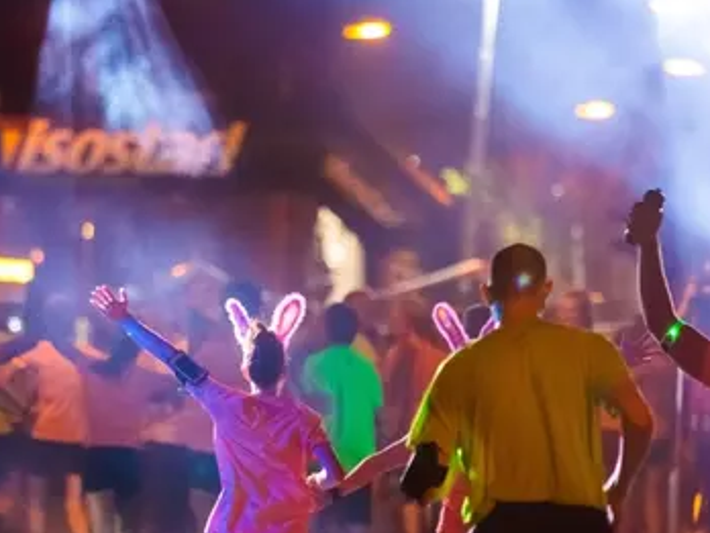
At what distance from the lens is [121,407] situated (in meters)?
14.1

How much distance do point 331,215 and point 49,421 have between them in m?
28.1

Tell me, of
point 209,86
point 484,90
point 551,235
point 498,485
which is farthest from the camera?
point 551,235

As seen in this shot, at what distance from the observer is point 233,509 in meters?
8.95

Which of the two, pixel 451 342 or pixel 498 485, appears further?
pixel 451 342

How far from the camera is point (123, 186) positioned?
127 ft

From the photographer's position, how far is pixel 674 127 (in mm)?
33716

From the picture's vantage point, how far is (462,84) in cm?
4071

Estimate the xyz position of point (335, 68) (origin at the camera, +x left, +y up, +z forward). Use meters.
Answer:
(0.34, 3.42, 38.48)

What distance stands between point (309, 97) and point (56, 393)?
79.3 ft

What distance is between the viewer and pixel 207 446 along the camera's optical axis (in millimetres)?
14283

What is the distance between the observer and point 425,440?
6701 millimetres

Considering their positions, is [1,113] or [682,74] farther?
[1,113]

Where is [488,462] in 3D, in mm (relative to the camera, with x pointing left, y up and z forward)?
(-395, -579, 6550)

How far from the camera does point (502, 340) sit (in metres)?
6.66

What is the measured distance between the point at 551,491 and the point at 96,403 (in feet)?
26.0

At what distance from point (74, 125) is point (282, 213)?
4110mm

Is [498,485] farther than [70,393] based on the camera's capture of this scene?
No

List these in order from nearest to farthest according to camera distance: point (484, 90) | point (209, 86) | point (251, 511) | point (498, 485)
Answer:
point (498, 485) < point (251, 511) < point (484, 90) < point (209, 86)

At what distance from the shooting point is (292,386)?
48.7ft

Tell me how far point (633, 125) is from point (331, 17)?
5.17m

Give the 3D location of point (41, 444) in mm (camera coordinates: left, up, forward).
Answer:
(2131, -1207, 14965)

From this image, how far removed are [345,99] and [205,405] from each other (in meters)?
31.4
